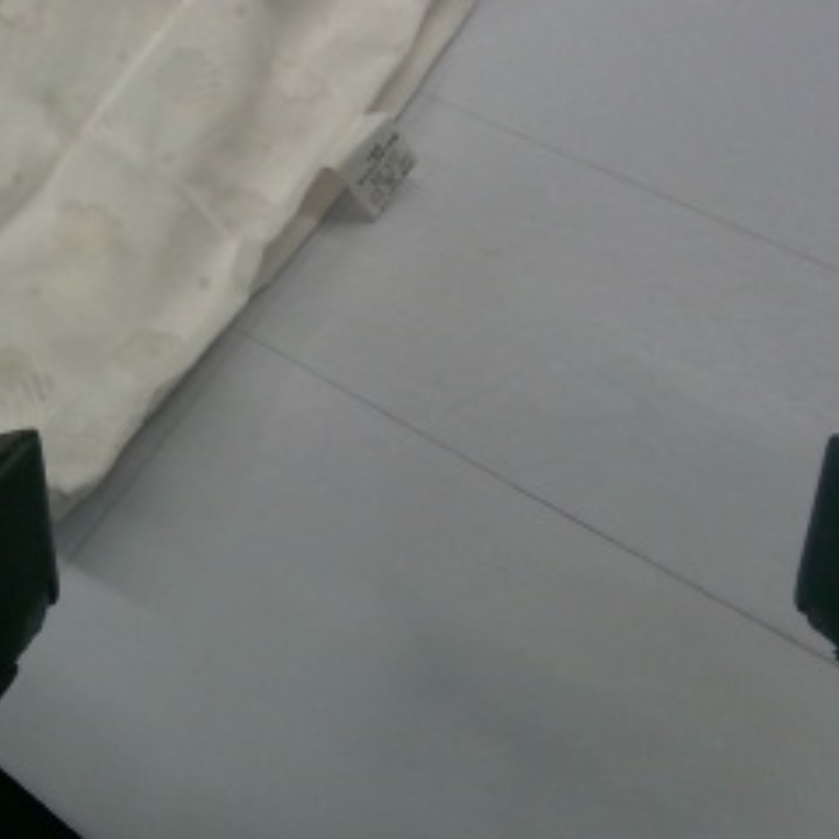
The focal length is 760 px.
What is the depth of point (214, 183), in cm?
19.0
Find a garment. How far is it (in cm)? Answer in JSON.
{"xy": [22, 166], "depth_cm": 18.0}
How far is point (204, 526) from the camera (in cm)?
17.2
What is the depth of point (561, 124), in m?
0.213
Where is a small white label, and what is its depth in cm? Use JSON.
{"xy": [375, 166], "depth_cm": 19.7}
